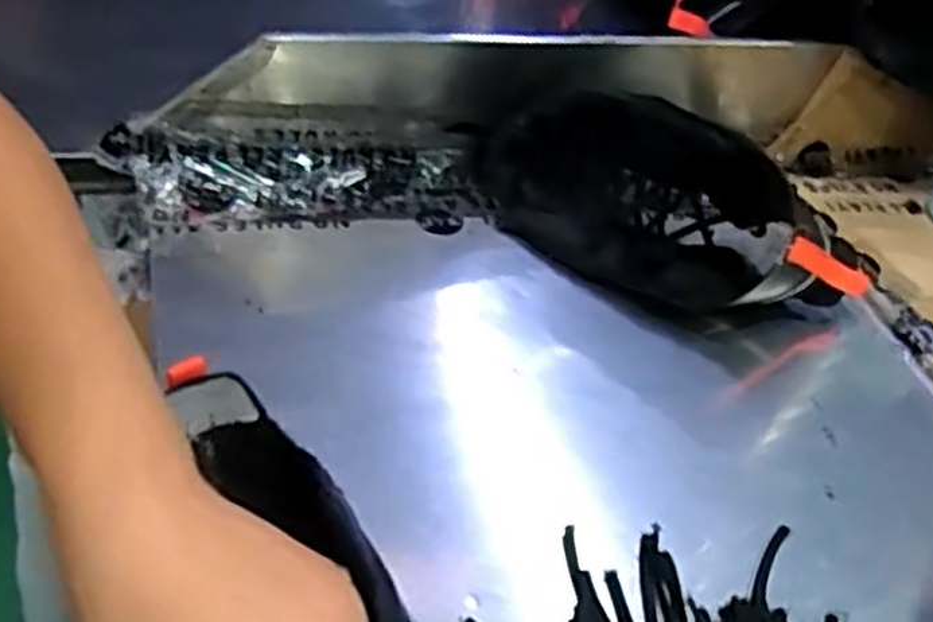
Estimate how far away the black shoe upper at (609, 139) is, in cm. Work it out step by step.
Edges: (518, 114), (879, 271)
Physical size ≈ 26.4 cm
Apparent size = √((879 - 518)² + (271 - 114)²) = 394 px
Focal length ≈ 960 px
Distance from the camera = focal length · physical size / apparent size = 960 · 26.4 / 394 = 64.3 cm
